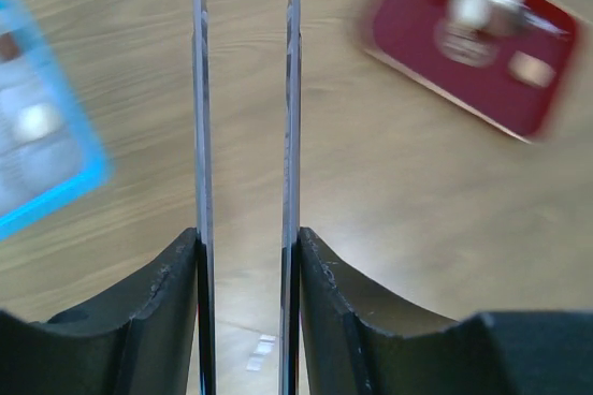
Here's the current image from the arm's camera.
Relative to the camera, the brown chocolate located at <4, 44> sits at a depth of 385 millimetres.
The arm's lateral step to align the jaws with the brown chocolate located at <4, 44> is 227 millimetres to the left.
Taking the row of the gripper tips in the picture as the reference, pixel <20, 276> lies below it.
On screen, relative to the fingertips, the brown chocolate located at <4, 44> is higher.
